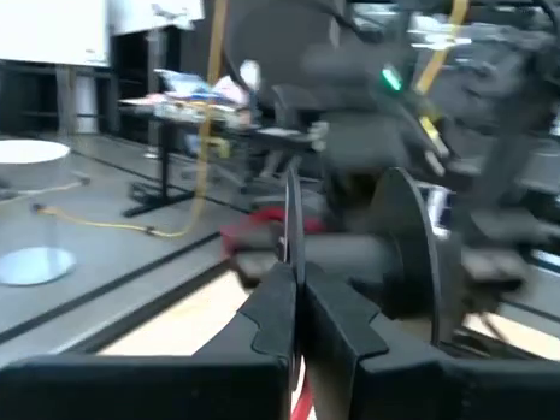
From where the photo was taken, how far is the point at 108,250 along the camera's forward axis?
2.335 m

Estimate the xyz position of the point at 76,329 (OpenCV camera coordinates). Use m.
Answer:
(-0.908, 0.531, 1.665)

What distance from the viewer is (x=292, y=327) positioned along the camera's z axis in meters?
0.069

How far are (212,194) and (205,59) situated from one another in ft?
4.200

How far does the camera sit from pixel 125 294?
6.401ft

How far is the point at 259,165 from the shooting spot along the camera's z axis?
12.094 ft

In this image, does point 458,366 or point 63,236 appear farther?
point 63,236

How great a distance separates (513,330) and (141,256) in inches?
81.52

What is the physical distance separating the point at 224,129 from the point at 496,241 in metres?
2.115

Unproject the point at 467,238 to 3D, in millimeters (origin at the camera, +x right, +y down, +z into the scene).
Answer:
(109, 17, 234)

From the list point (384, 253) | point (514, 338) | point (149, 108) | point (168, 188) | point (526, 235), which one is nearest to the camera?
point (384, 253)

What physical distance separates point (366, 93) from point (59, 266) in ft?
7.427

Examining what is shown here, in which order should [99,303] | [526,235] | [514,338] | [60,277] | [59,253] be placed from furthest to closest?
[59,253]
[60,277]
[99,303]
[514,338]
[526,235]

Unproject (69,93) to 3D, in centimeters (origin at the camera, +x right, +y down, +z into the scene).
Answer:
(-235.8, -130.8, 419.6)

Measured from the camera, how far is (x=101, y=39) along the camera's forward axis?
3984mm

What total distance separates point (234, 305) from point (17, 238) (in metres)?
2.322

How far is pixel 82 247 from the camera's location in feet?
7.677

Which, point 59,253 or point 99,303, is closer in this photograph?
point 99,303

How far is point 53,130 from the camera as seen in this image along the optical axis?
13.862ft

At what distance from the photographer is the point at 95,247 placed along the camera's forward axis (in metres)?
2.362

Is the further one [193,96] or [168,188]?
[168,188]

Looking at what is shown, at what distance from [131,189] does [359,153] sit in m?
3.306

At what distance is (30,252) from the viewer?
2170 millimetres
